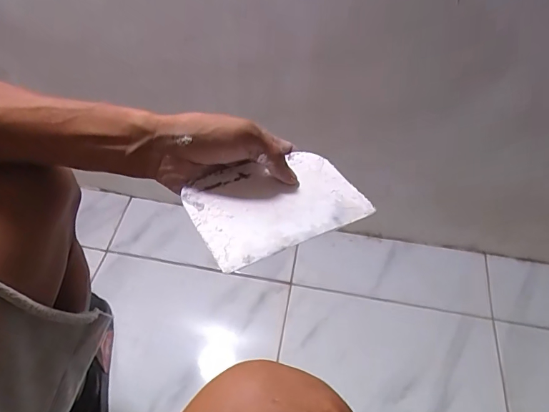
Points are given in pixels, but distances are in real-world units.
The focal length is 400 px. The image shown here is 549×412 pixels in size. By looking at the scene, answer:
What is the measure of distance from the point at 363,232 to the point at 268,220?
1.914 feet

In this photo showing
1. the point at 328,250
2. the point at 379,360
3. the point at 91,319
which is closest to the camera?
the point at 91,319

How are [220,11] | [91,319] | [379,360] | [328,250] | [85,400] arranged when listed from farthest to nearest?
[328,250] > [379,360] > [85,400] > [220,11] > [91,319]

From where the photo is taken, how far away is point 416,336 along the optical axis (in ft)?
2.457

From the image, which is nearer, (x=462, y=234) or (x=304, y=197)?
(x=304, y=197)

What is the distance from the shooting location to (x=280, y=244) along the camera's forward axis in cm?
30.3

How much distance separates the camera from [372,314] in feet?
2.543

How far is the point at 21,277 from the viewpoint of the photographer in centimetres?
34.2

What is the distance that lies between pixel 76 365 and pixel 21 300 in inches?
4.66

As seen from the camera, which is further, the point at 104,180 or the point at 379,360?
the point at 104,180

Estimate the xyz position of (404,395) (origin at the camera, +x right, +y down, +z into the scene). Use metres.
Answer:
(0.225, 0.329, 0.691)

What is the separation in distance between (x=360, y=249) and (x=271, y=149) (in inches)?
22.50

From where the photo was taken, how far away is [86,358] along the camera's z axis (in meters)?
0.425

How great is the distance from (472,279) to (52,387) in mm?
746

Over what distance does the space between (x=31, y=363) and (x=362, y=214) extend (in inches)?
12.66

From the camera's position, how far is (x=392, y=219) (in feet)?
2.919

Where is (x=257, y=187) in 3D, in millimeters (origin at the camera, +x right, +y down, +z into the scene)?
(-14, -16, 340)

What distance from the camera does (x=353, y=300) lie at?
0.790m

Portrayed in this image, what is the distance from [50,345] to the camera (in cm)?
36.9

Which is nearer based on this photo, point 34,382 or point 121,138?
point 121,138

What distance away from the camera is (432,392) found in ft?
2.274

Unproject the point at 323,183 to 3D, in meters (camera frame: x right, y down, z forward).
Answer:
(0.044, -0.020, 0.359)

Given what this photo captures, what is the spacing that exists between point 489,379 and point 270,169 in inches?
24.68
